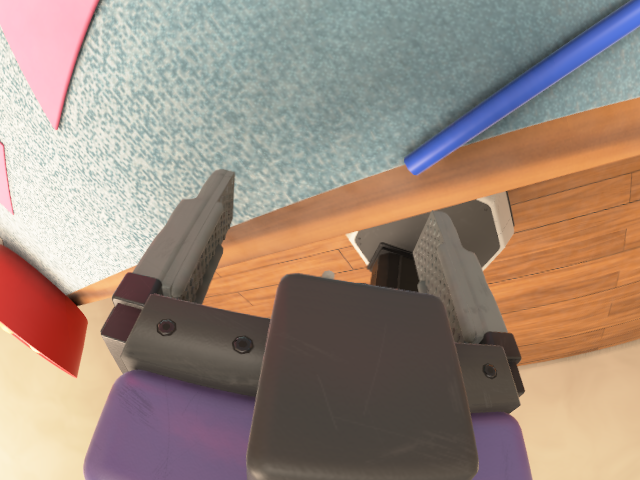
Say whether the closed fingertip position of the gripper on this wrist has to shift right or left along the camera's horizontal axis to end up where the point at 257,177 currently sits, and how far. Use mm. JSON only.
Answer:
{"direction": "left", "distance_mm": 45}

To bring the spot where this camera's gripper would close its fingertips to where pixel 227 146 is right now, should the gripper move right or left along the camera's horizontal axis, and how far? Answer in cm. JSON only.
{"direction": "left", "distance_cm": 6.3}

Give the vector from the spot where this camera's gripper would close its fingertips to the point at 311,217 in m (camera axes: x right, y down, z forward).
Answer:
(-0.011, -0.004, 0.086)

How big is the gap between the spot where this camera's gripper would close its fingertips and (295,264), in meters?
1.364

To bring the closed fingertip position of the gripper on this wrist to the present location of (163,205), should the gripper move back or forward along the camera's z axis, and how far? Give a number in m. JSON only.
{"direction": "forward", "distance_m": 0.092}

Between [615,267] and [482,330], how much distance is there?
1577 mm

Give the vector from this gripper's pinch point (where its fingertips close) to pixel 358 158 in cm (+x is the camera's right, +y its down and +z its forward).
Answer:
(1.7, -3.3, 2.2)

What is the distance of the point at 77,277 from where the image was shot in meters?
0.443

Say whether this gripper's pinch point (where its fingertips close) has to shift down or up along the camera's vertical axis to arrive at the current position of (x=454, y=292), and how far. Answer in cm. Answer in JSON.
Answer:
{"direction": "down", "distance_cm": 3.2}

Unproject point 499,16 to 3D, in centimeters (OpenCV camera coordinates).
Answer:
(7.8, -9.7, 10.4)

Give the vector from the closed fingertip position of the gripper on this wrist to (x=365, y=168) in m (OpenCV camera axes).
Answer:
(0.021, -0.028, 0.026)

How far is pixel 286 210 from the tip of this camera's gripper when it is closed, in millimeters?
92

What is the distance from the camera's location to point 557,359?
65.73 inches

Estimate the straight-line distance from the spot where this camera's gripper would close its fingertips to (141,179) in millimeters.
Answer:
170

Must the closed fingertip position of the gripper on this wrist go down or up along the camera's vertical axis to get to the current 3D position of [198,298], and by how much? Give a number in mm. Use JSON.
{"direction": "down", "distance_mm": 34}

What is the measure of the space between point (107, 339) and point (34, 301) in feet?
2.144

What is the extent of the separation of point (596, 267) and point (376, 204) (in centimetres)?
145.3

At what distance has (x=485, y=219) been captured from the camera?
0.770 meters

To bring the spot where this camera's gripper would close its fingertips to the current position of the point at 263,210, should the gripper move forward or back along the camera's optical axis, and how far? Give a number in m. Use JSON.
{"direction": "forward", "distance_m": 0.070}

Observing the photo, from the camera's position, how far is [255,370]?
2.46 inches
